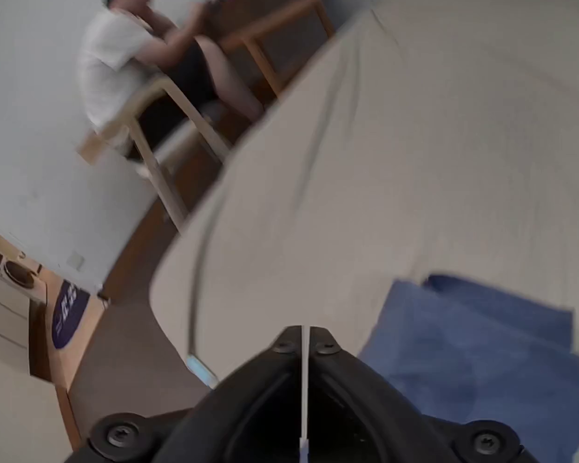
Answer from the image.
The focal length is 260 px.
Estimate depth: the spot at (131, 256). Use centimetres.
147.9 cm

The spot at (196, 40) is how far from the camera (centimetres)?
79.3 cm

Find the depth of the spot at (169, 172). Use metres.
0.925 m

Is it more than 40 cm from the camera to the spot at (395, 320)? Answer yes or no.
no

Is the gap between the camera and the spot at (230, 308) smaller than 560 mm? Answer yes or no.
yes

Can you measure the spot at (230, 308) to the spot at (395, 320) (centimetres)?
20.7 cm

